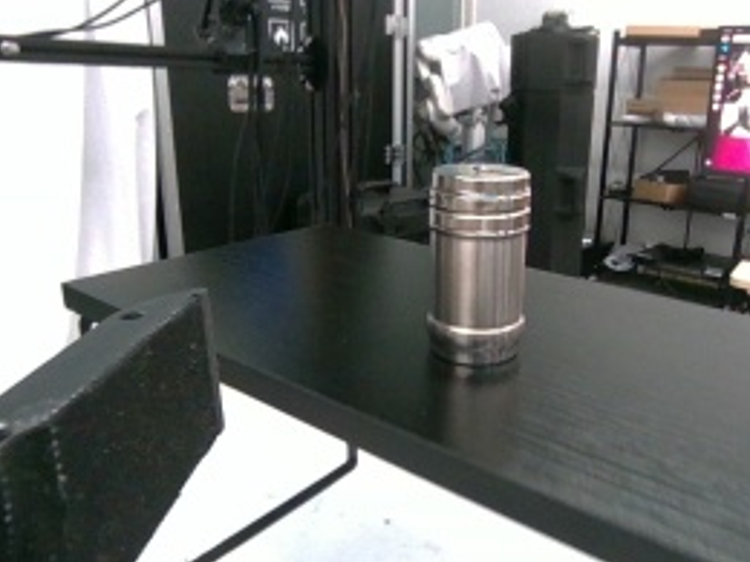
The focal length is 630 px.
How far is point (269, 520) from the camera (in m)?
0.482
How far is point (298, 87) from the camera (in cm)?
219.8
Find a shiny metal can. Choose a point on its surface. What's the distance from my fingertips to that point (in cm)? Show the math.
Where the fingertips would meet: pixel (513, 308), depth ≈ 11.2 cm
Shiny metal can: pixel (480, 191), depth ≈ 24.3 cm
Forward = object depth - fingertip depth = 24.3 - 11.2 = 13.1 cm
Right of the fingertips ≈ -0.3 cm
Down from the fingertips ≈ -3.8 cm
Total distance = √(forward² + right² + down²) = √(13.1² + (-0.3)² + (-3.8)²) = 13.6 cm
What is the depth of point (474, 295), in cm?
25.4
